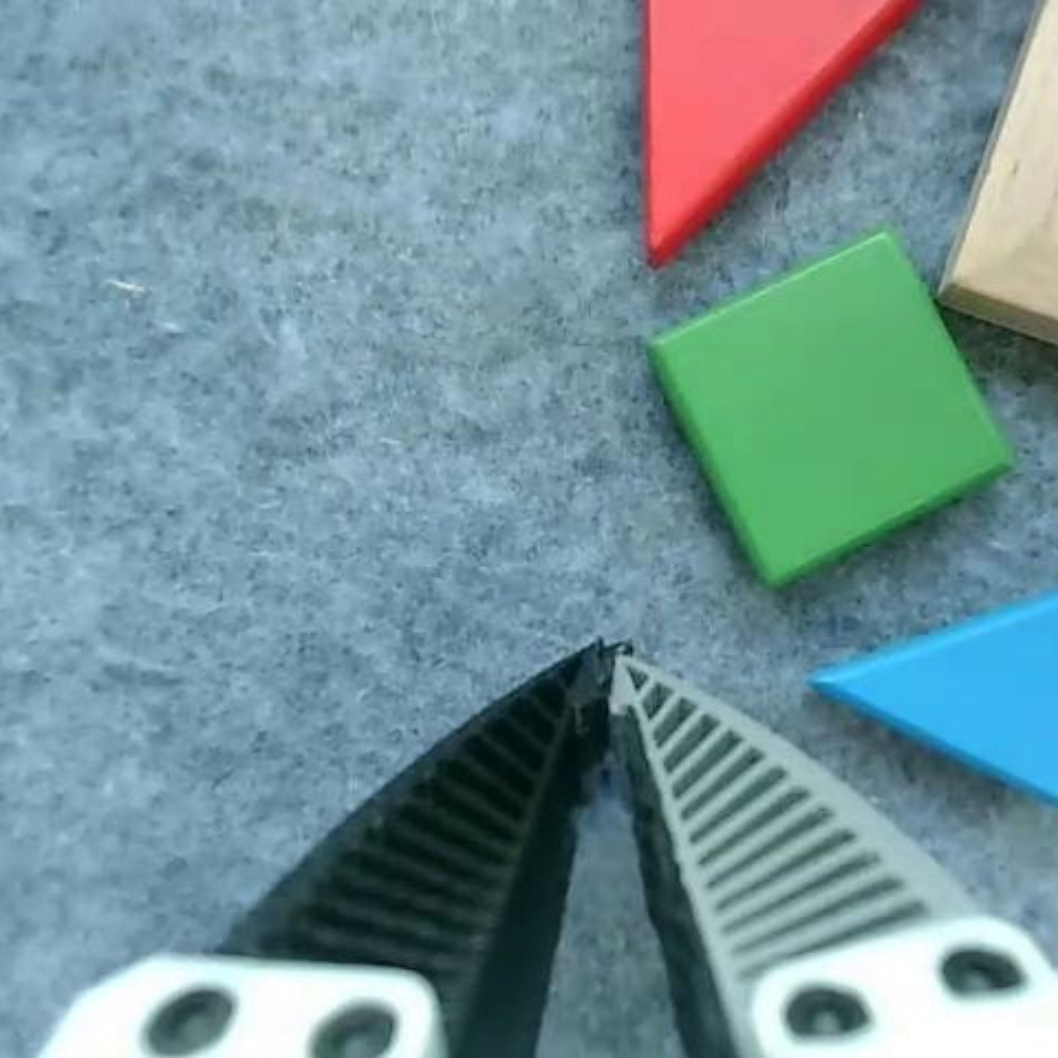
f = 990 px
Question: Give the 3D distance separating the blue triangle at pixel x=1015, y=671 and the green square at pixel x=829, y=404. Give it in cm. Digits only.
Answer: 4.0

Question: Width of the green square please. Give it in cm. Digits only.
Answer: 3.5

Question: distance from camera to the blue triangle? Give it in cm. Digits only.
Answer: 12.3

